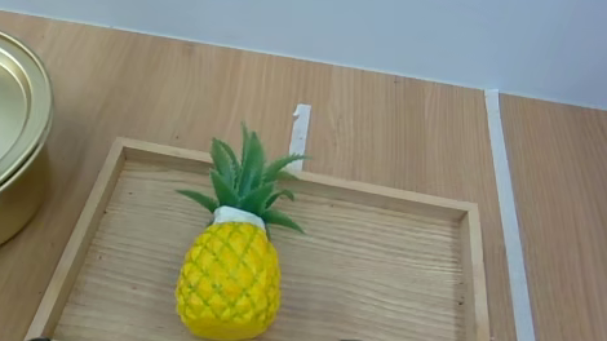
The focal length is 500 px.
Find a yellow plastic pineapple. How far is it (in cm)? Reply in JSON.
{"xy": [229, 279], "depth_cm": 25.6}
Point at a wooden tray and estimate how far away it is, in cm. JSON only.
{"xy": [384, 273], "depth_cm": 32.9}
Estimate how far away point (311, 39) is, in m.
0.437
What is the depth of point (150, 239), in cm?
33.2
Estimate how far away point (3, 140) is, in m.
0.292
